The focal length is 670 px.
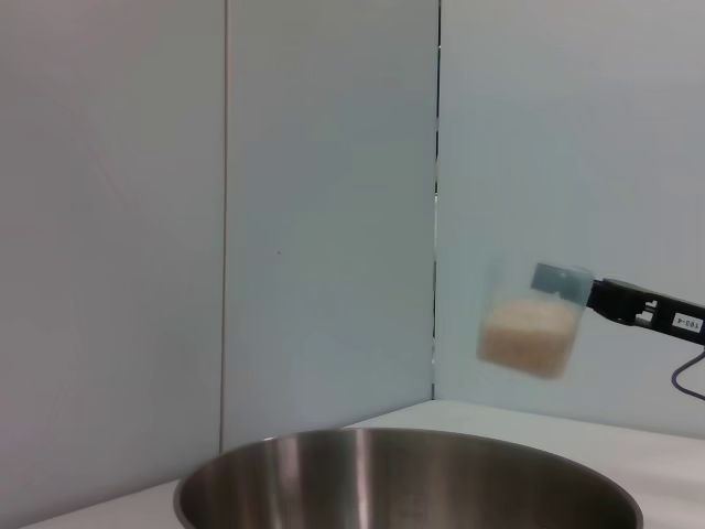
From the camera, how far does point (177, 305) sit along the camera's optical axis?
0.599 m

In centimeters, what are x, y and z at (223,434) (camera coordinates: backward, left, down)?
(-64.6, 11.7, 16.1)

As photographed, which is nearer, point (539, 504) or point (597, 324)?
point (539, 504)

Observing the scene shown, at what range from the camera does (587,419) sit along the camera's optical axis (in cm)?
82.4

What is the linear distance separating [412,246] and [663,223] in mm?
304

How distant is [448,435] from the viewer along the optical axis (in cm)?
42.3

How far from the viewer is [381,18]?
838 mm

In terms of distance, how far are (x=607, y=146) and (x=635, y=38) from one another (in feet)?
0.417

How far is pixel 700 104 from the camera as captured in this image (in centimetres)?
75.3

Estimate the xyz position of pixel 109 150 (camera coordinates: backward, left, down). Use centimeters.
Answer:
(-53.9, 18.8, -9.3)

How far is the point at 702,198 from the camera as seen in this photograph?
75.1cm

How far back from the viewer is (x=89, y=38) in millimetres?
522

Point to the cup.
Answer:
(531, 326)

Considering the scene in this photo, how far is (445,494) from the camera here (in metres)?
0.412

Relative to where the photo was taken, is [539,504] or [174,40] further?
[174,40]

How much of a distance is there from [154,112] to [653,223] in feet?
1.847

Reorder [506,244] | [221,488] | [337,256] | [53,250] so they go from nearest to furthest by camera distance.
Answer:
[221,488]
[53,250]
[337,256]
[506,244]

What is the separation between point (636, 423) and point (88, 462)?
1.971 feet
